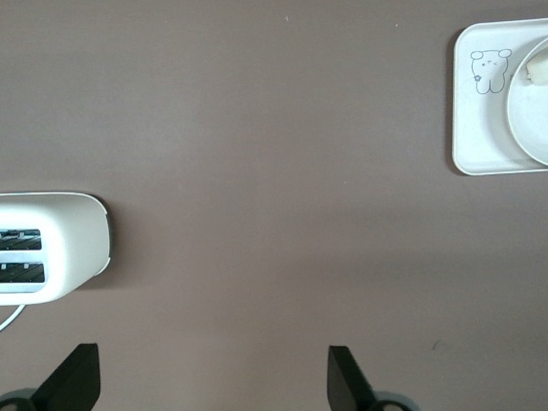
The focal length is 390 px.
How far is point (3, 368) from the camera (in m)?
0.667
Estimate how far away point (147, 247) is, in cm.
63.2
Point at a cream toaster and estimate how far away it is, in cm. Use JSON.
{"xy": [9, 253], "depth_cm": 50.4}
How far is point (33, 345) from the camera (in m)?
0.660
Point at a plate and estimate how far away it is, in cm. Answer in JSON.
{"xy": [537, 122], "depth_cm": 58.7}
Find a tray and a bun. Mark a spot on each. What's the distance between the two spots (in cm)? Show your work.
Tray: at (477, 127), depth ≈ 59.0 cm
Bun: at (540, 69), depth ≈ 57.1 cm
Gap across the image ≈ 11.5 cm
Depth gap = 59.0 − 57.1 = 1.9 cm
Total distance = √(gap across the image² + depth gap²) = √(11.5² + 1.9²) = 11.7 cm
